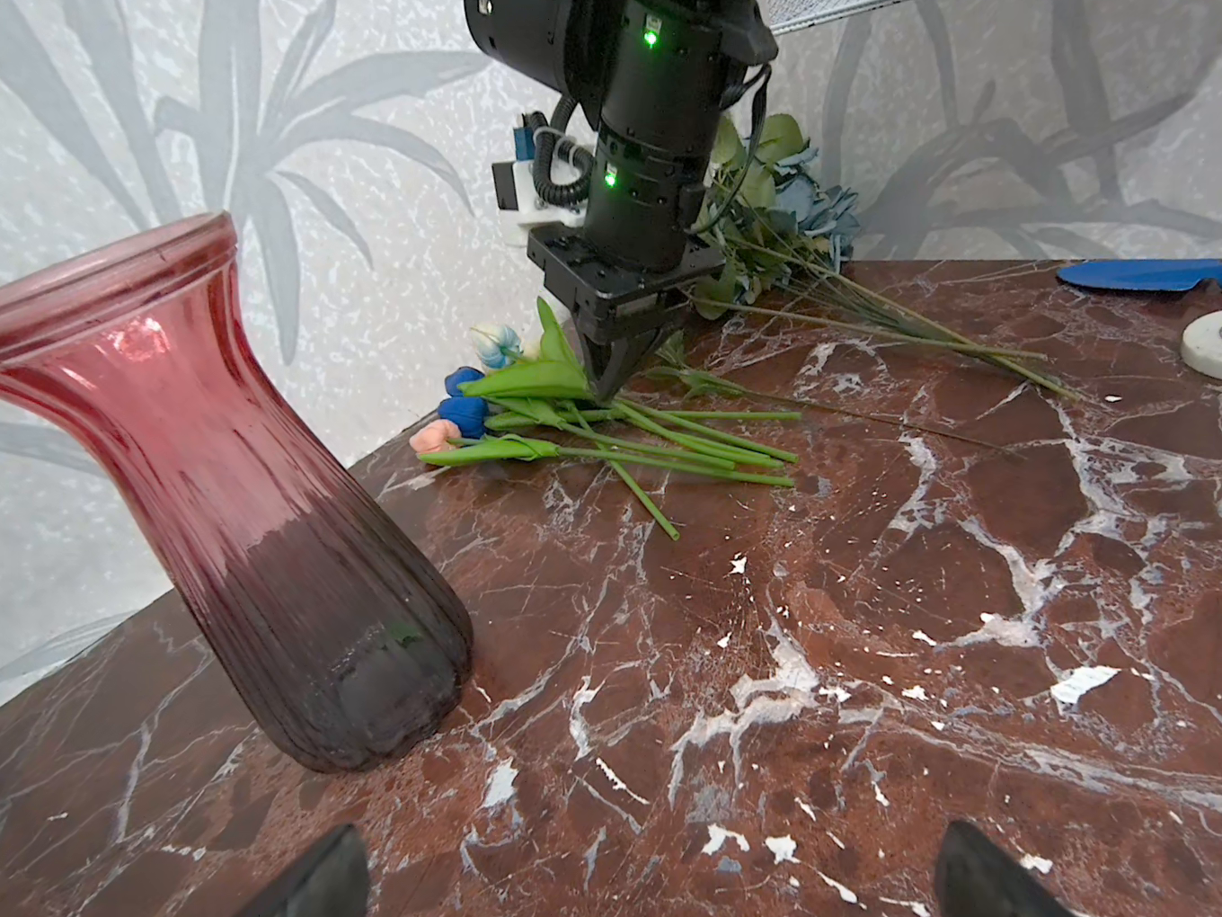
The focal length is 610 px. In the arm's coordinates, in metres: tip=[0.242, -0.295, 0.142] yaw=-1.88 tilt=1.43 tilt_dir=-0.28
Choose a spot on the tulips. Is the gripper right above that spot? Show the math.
Tulips: at (538, 414)
Spot straight below the gripper: below the picture
Error right in the picture ~ -0.113 m
Error up in the picture ~ 0.399 m
Picture right, in the arm's axes = (cos(yaw), sin(yaw)) = (cos(-1.88), sin(-1.88)) = (-0.304, -0.953)
Picture up, in the arm's axes = (-sin(yaw), cos(yaw)) = (0.953, -0.304)
Move = error right * picture right + error up * picture up = -0.113 * (-0.304, -0.953) + 0.399 * (0.953, -0.304) = (0.415, -0.014) m
Target = tip + move = (0.242, -0.295) + (0.415, -0.014) = (0.657, -0.309) m
Distance to move = sqrt(0.415**2 + (-0.014)**2) = 0.415 m
Lined up (within 0.02 m)? 0.415 >= 0.02, so no
